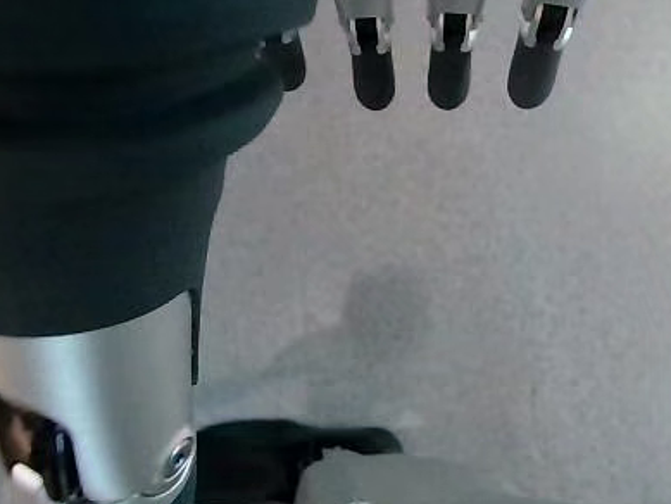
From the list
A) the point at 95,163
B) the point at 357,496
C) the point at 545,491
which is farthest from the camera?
the point at 545,491

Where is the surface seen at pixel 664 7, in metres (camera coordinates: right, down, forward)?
(0.411, -0.305, 0.627)

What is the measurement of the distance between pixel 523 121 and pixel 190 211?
576mm

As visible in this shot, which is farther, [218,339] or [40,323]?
[218,339]

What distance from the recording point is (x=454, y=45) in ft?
0.572

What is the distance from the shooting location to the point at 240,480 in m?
0.492

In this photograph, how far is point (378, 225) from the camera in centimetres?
56.5

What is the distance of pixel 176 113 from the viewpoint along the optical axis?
0.235ft

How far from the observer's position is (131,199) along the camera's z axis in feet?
0.255

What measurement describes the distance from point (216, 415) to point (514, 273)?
323mm

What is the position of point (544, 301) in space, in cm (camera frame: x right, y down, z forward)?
(21.8, 5.2, 55.2)

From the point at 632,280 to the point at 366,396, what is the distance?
307 millimetres

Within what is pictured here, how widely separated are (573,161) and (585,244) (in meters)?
0.095

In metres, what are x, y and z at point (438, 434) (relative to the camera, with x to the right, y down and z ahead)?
(0.100, 0.174, 0.525)

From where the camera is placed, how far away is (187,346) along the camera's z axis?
111mm

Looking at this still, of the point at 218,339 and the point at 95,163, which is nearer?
the point at 95,163

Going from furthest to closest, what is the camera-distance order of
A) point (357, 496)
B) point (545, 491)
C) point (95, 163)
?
point (545, 491) > point (357, 496) > point (95, 163)

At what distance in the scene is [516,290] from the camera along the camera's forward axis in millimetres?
553

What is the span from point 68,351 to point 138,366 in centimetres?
1.2

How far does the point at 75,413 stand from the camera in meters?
0.103

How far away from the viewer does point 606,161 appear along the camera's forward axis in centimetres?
58.4

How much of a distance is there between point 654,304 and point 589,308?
7.4cm

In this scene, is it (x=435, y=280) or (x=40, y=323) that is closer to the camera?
(x=40, y=323)
